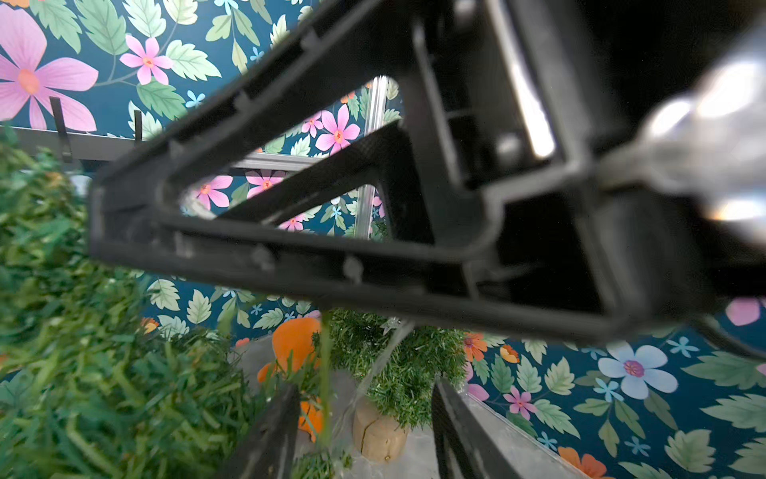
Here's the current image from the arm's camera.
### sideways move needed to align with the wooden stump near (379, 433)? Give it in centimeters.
1.4 to the right

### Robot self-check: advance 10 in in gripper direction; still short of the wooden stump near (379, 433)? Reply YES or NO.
NO

